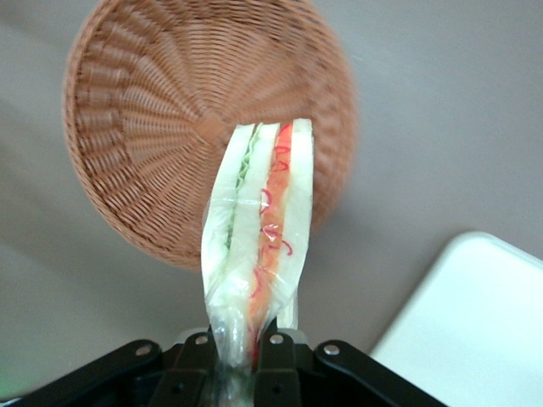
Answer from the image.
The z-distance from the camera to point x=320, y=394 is 10.6 centimeters.
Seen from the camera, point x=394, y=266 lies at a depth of 37.7 centimeters.
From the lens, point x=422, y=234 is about 36.3 centimeters away.
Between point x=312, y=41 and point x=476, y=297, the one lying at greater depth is point x=476, y=297.
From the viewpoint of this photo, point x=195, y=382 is 8.7 centimeters away.
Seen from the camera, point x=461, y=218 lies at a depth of 35.3 centimeters.
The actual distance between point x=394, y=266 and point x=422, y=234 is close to 4.8 centimeters.
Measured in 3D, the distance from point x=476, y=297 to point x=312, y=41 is 32.5 centimeters.
